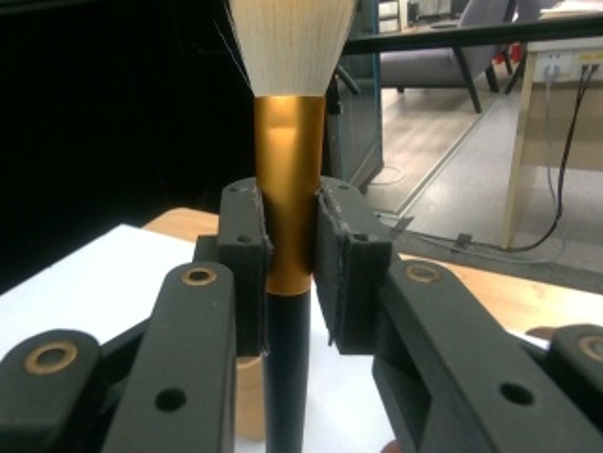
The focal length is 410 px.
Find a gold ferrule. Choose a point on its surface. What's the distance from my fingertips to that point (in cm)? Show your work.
Where the fingertips would meet: at (289, 250), depth ≈ 11.2 cm
Gold ferrule: at (289, 116), depth ≈ 9.3 cm
Forward = object depth − fingertip depth = 9.3 − 11.2 = -1.9 cm
Right of the fingertips ≈ -0.2 cm
Down from the fingertips ≈ -3.2 cm
Straight-line distance = √(forward² + right² + down²) = √((-1.9)² + (-0.2)² + (-3.2)²) = 3.7 cm
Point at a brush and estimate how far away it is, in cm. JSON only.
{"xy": [289, 33], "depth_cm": 8.8}
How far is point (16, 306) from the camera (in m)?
0.488
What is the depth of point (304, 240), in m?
0.102
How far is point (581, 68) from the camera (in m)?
1.150
